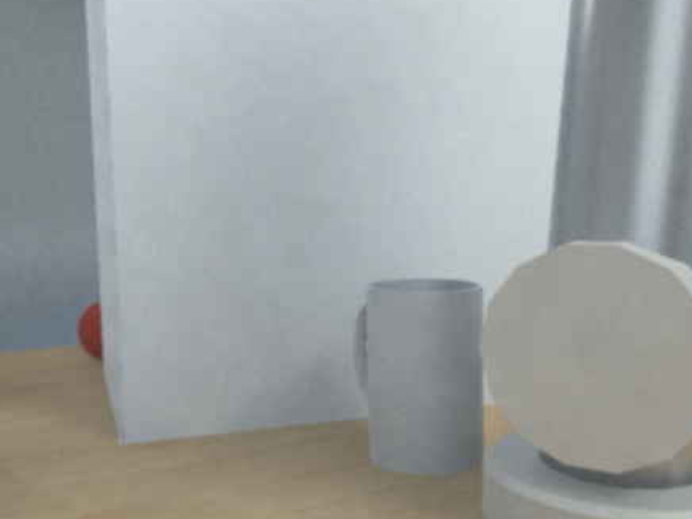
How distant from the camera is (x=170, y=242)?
0.55m

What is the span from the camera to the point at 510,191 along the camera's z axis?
63.6 cm

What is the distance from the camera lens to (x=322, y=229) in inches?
23.01

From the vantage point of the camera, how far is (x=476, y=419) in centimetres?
50.0

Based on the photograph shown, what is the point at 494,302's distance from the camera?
382 millimetres

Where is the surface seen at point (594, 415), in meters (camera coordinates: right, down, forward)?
(0.110, 0.070, 0.362)

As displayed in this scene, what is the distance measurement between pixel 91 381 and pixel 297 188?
306 millimetres

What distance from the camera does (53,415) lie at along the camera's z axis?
619 mm

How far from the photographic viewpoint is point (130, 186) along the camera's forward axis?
534 mm

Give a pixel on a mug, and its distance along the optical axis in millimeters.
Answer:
[422,373], 482 millimeters

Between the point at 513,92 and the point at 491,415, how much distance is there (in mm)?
251

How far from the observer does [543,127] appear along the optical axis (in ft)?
2.10

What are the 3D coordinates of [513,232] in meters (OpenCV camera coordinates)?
(0.132, -0.021, 0.640)
